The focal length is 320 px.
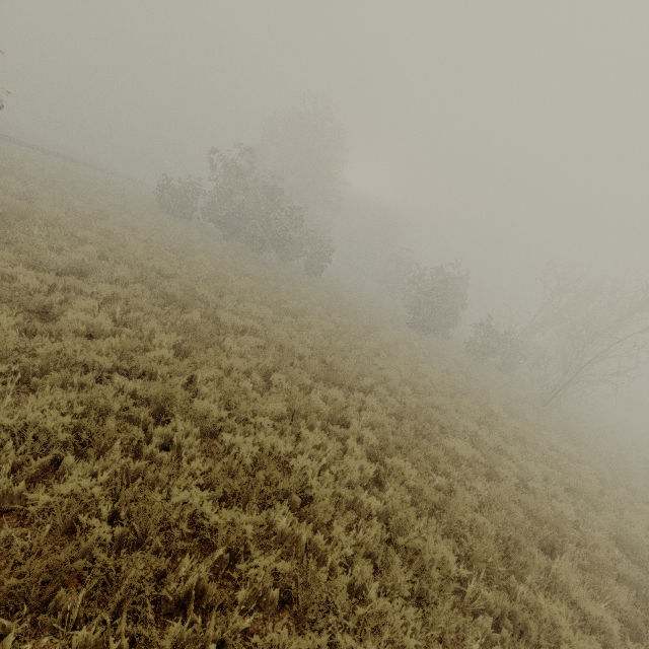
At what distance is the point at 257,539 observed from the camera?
3.81 m

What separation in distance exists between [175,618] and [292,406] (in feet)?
14.7

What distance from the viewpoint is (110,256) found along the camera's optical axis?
35.6 ft

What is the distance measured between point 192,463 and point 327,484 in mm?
2186

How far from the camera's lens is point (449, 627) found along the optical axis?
392 centimetres

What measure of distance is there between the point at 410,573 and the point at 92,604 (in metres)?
3.50

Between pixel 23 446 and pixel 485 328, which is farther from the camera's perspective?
pixel 485 328

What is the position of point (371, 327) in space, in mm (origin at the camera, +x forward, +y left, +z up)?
(20906, -3038, -163)

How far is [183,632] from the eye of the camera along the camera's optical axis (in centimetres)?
283

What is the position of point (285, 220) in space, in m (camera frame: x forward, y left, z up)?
(24.64, 2.96, 7.89)

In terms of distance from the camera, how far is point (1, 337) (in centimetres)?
465

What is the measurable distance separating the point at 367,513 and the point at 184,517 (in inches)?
117

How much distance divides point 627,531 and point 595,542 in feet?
7.36

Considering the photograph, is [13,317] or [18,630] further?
[13,317]

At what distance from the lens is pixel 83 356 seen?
5.24 meters

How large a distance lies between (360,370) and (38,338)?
317 inches

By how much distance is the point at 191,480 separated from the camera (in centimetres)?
402

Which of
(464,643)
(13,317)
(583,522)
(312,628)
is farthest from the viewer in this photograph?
(583,522)

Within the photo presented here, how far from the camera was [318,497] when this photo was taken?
4871mm

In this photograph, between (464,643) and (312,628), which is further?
(464,643)

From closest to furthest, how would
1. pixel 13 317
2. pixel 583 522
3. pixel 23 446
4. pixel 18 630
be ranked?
pixel 18 630 → pixel 23 446 → pixel 13 317 → pixel 583 522

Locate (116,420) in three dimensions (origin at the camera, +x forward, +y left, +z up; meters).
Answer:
(4.61, 2.96, -1.36)
